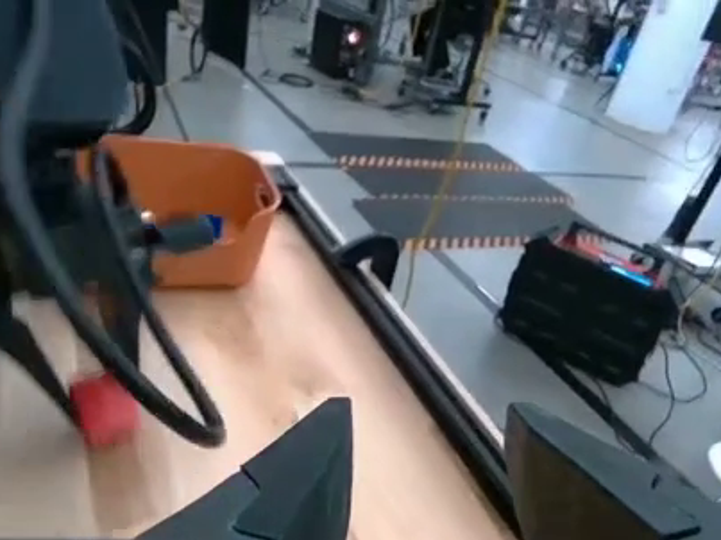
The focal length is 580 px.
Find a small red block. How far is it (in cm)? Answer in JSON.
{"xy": [106, 405], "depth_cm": 34.5}
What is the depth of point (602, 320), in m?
2.03
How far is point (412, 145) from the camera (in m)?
3.81
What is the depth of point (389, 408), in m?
0.42
